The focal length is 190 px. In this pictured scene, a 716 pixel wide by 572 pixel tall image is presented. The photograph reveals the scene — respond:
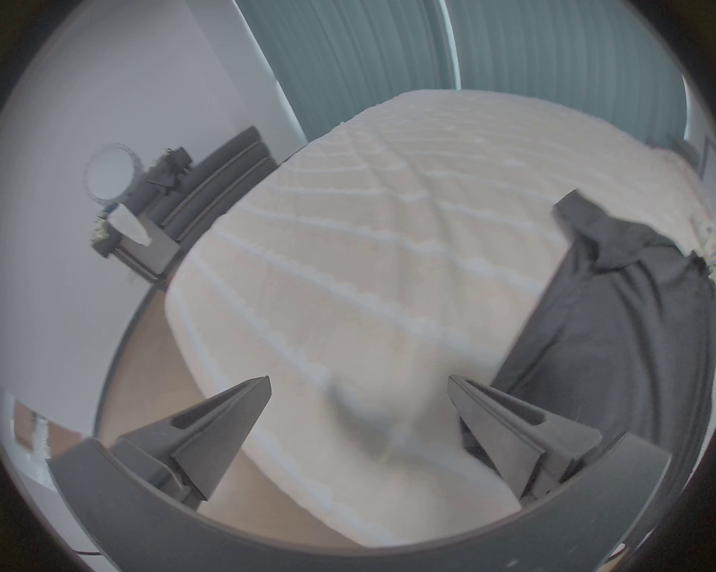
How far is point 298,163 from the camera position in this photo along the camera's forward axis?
42.6 cm

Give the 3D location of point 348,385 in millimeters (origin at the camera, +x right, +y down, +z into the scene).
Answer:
(-7, 76, 138)

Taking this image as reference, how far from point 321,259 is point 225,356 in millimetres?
156

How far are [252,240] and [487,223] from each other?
332 mm

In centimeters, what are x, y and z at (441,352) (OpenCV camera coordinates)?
(6.2, 4.9, 13.1)

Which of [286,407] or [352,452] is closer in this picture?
[352,452]

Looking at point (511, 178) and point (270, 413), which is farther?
point (511, 178)

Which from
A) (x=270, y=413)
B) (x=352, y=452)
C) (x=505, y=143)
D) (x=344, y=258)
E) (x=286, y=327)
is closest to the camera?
(x=352, y=452)

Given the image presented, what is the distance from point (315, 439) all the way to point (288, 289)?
0.487ft

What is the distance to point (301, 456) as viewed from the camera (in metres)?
0.12

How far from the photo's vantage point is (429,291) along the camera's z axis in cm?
15.9

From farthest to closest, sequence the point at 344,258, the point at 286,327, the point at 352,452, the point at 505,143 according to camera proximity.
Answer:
the point at 505,143 → the point at 344,258 → the point at 286,327 → the point at 352,452

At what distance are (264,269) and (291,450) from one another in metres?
0.21

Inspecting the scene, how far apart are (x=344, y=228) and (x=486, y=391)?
0.22 meters

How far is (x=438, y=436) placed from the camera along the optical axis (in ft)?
0.34

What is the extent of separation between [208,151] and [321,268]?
2.10m

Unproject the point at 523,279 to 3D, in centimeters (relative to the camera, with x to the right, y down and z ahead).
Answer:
(14.5, -0.6, 13.7)

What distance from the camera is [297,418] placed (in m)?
0.13

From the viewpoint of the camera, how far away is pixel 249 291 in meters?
0.23

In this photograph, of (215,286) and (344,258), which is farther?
(215,286)

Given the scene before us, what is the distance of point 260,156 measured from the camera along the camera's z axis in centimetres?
150.8

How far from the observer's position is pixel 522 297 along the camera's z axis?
0.426ft

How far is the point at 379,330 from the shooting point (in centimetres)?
15.5
